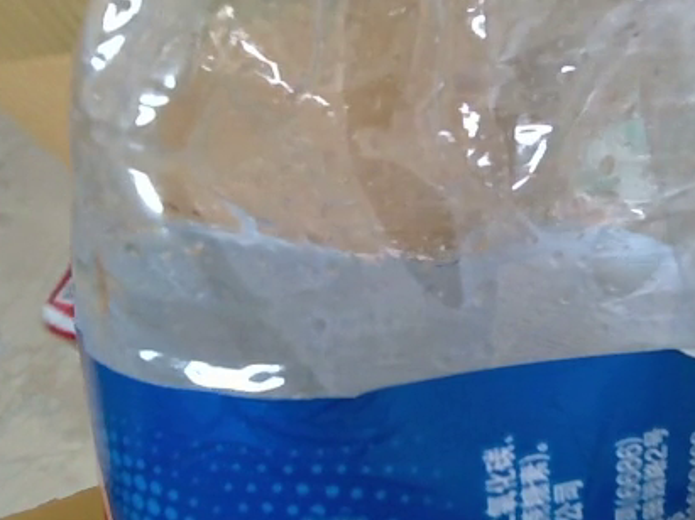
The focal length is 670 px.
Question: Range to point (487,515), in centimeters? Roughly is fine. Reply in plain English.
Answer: Its depth is about 5 cm.

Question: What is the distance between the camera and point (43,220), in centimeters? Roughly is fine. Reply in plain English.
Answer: 48 cm from the camera.

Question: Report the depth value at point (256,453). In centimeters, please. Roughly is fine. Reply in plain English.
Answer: The depth is 5 cm.

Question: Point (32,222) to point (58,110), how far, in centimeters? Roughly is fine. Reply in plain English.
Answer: The distance is about 26 cm.

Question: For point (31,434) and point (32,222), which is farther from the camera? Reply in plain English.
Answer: It's point (32,222).

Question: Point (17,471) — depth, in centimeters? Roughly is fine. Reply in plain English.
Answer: The camera is 38 cm from point (17,471).

